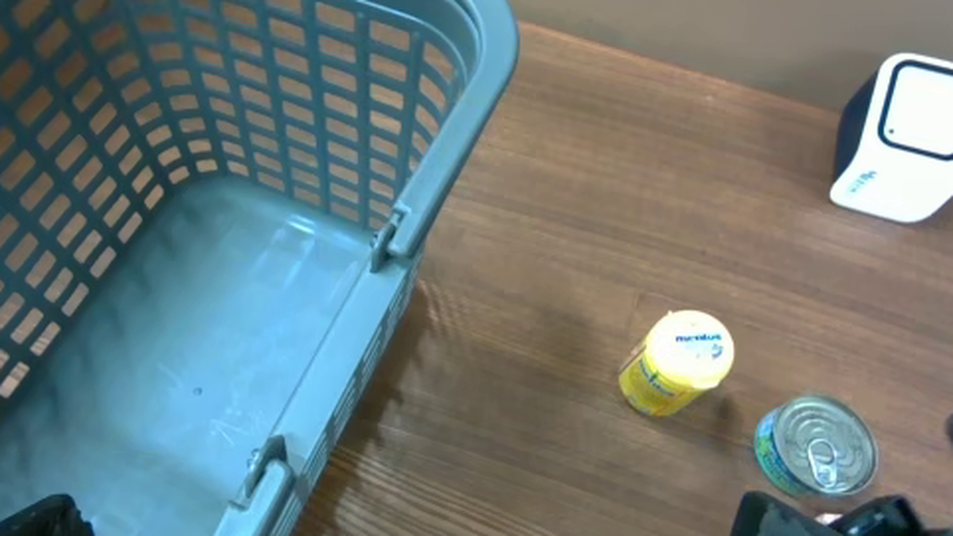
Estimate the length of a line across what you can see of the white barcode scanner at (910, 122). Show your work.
Physical span ≈ 14.3 cm
Edges: (886, 218), (927, 57)
Apparent span = √((927 - 886)² + (218 - 57)²) = 166 px
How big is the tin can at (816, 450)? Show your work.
Physical span ≈ 7.2 cm
Edges: (816, 396), (816, 493)
Apparent span = 493 - 396 = 97 px
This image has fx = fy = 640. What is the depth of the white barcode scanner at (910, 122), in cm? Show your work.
Depth = focal length × physical span / apparent span = 640 × 14.3 / 166 = 55.1 cm
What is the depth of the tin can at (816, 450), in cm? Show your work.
Depth = focal length × physical span / apparent span = 640 × 7.2 / 97 = 47.5 cm
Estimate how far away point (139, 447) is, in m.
0.466
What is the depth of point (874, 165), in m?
0.556
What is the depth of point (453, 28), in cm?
33.3
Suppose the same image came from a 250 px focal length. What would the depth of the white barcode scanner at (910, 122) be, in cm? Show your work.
Depth = focal length × physical span / apparent span = 250 × 14.3 / 166 = 21.5 cm
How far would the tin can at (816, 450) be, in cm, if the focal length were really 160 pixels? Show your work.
Depth = focal length × physical span / apparent span = 160 × 7.2 / 97 = 11.9 cm
